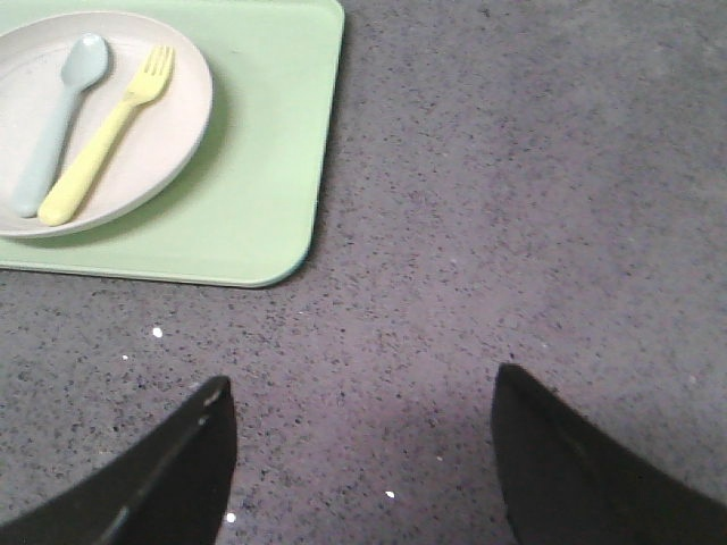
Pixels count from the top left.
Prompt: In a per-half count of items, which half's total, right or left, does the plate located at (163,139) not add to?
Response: Right

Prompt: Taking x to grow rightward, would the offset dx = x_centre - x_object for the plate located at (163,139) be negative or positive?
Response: Positive

